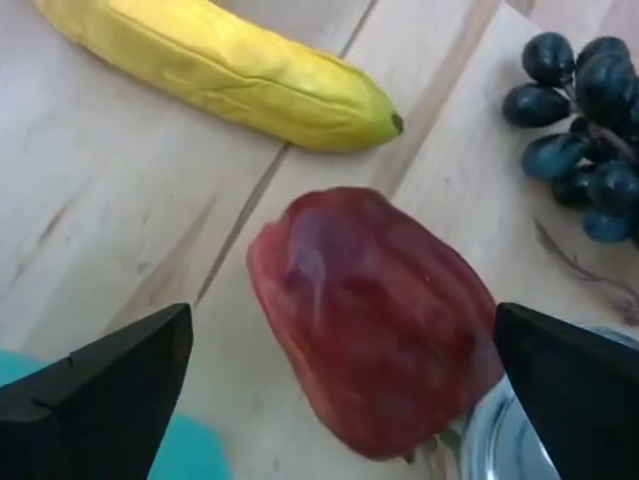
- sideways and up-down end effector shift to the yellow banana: 0.020 m left / 0.056 m up
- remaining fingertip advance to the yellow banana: 0.042 m
